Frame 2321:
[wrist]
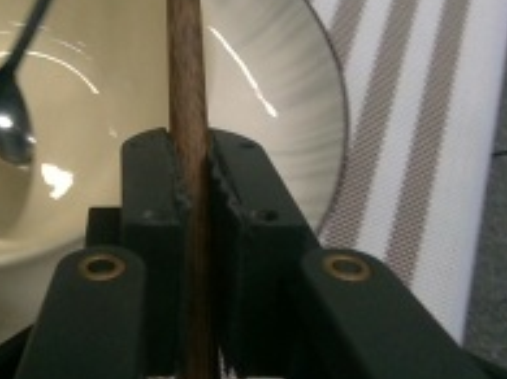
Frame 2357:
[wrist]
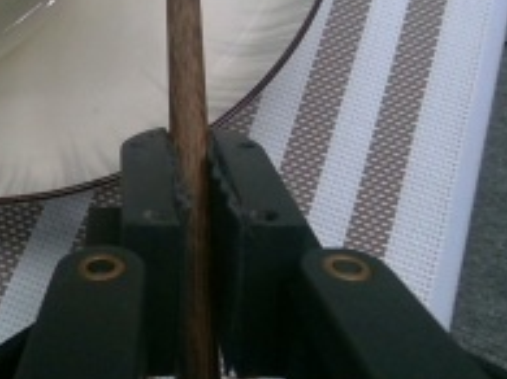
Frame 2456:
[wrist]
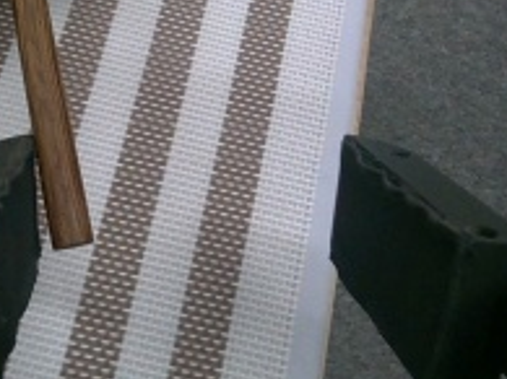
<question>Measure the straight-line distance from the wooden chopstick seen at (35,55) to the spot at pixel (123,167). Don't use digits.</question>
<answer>five centimetres</answer>
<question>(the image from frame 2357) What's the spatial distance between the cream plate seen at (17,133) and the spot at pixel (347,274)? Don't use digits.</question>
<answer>ten centimetres</answer>
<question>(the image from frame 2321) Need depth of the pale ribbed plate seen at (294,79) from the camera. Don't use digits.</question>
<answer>twenty-two centimetres</answer>
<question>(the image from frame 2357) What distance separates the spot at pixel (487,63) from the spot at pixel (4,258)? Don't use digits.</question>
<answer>fifteen centimetres</answer>
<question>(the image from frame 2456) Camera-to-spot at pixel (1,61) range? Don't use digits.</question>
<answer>thirteen centimetres</answer>
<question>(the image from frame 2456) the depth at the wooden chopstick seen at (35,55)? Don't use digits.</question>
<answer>eight centimetres</answer>
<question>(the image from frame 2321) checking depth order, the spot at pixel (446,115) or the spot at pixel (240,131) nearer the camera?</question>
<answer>the spot at pixel (240,131)</answer>
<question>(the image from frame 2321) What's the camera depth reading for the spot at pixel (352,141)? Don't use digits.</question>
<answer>twenty-four centimetres</answer>
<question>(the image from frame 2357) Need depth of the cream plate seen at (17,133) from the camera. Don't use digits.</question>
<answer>fourteen centimetres</answer>
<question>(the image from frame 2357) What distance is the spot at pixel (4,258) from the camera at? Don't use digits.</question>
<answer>fourteen centimetres</answer>
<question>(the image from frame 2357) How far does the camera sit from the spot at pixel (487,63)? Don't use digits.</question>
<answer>nineteen centimetres</answer>
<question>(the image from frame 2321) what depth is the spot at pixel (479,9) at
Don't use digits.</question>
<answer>twenty-eight centimetres</answer>
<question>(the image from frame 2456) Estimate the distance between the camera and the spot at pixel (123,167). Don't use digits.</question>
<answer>thirteen centimetres</answer>
